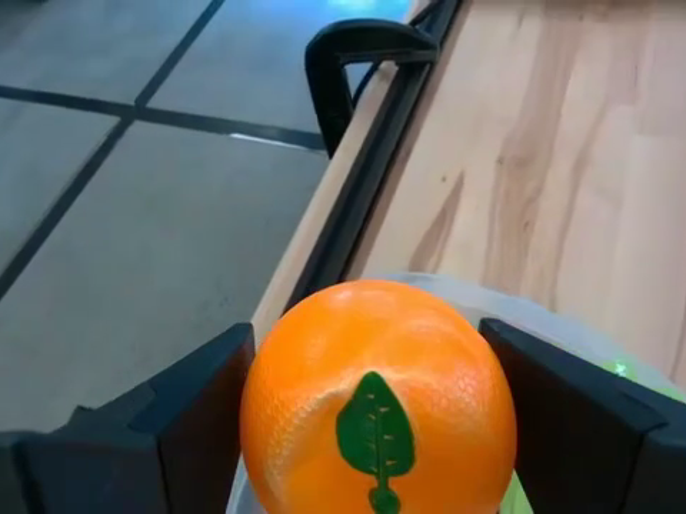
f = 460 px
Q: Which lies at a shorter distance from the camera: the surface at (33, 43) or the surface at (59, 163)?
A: the surface at (59, 163)
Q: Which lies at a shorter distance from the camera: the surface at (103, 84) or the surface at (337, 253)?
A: the surface at (337, 253)
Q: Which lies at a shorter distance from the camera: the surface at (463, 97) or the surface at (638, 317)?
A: the surface at (638, 317)
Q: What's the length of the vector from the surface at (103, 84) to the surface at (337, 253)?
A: around 2.08 m
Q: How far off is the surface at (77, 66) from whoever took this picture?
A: around 2.05 m
